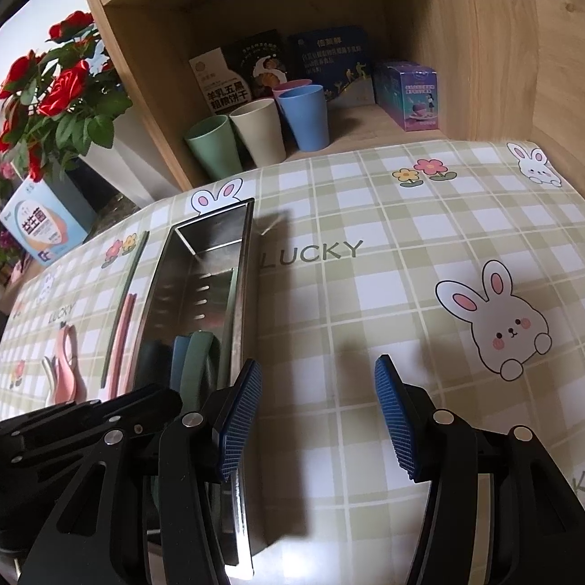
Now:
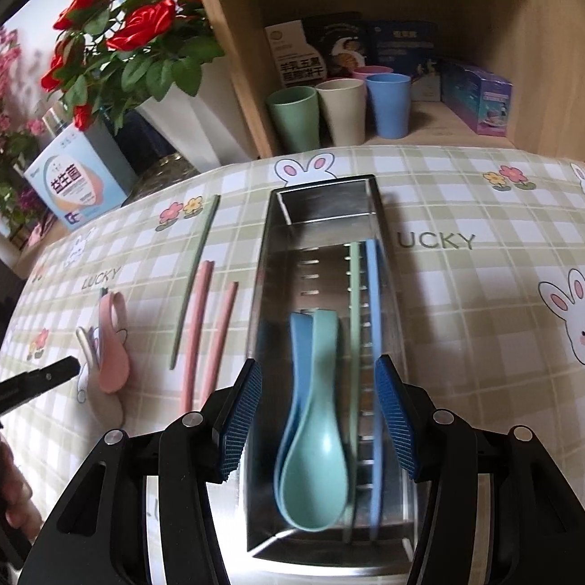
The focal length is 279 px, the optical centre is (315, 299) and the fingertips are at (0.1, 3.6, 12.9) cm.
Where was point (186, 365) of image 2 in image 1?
[110, 384]
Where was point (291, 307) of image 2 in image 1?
[183, 330]
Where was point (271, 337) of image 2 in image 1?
[161, 359]
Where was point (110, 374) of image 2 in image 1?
[62, 395]
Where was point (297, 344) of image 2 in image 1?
[174, 364]
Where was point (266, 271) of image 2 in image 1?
[158, 301]
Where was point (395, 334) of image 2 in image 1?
[237, 354]
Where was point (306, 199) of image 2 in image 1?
[205, 229]
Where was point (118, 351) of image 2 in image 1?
[68, 376]
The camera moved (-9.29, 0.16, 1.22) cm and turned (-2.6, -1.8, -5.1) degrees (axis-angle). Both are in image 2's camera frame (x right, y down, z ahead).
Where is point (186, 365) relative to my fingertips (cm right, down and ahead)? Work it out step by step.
In image 1: (110, 384)
Lens distortion: too large to triangulate
Depth by eye ≈ 20.6 cm
Right of the camera ≈ -10.6 cm
Down from the camera ≈ 5.5 cm
Offset = (right, down, depth) - fingertips = (-10.6, 5.5, 20.6) - (0.1, 3.6, 12.9) = (-10.7, 1.9, 7.7) cm
Between the fingers? no
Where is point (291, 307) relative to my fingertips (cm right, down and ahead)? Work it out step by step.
In image 1: (183, 330)
Lens distortion: too large to triangulate
Depth by eye ≈ 21.9 cm
Right of the camera = (x - centre x) * depth / focal length = (291 - 315) * 21.9 / 279 = -1.9 cm
Down from the camera = (y - centre y) * depth / focal length = (307 - 299) * 21.9 / 279 = 0.6 cm
Offset = (right, down, depth) - fingertips = (-1.9, 0.6, 21.9) - (0.1, 3.6, 12.9) = (-2.0, -3.0, 9.0) cm
Between the fingers? no
